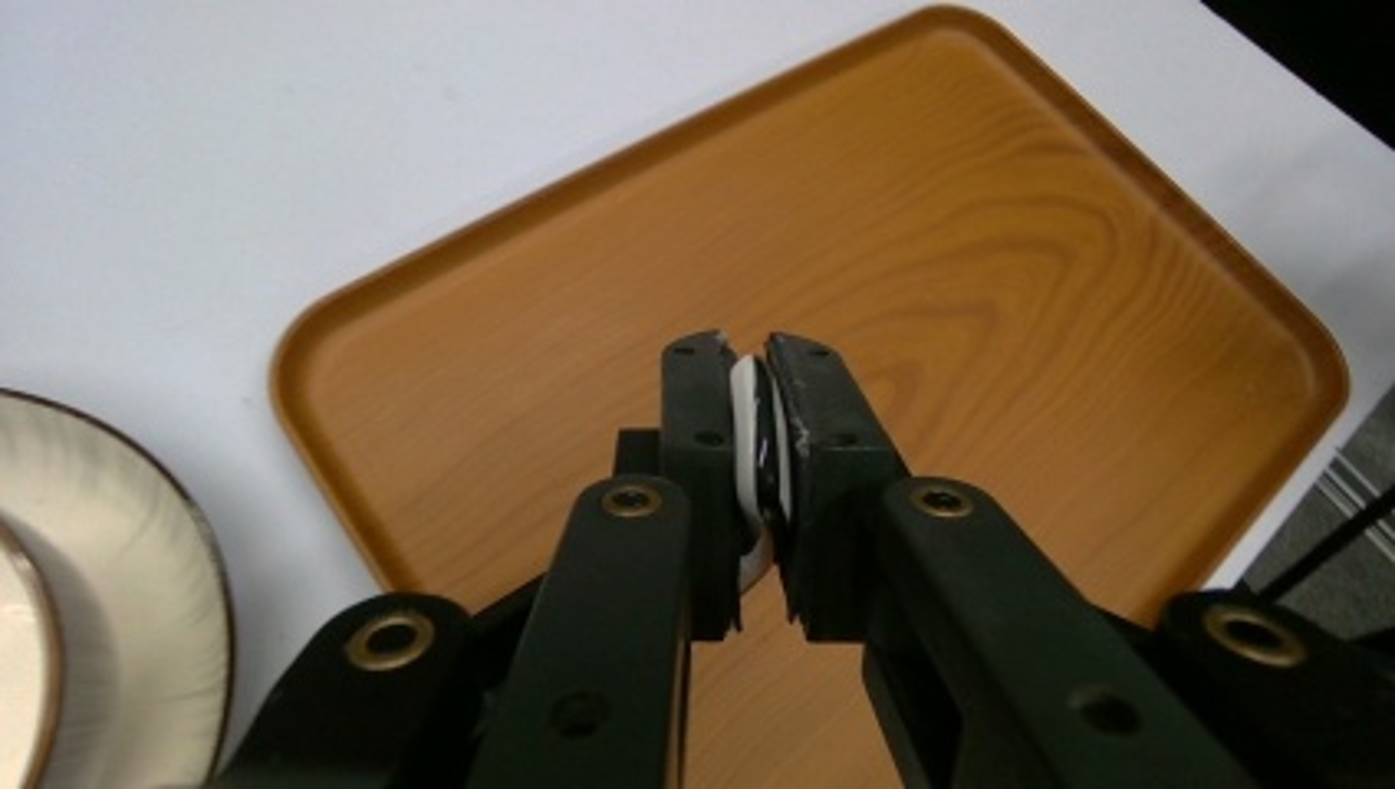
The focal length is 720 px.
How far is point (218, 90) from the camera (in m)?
0.28
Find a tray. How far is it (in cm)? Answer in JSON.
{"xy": [903, 208], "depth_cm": 31.7}
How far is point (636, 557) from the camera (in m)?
0.07
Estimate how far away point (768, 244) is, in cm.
29.4
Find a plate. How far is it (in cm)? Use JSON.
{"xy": [103, 517], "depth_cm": 20.4}
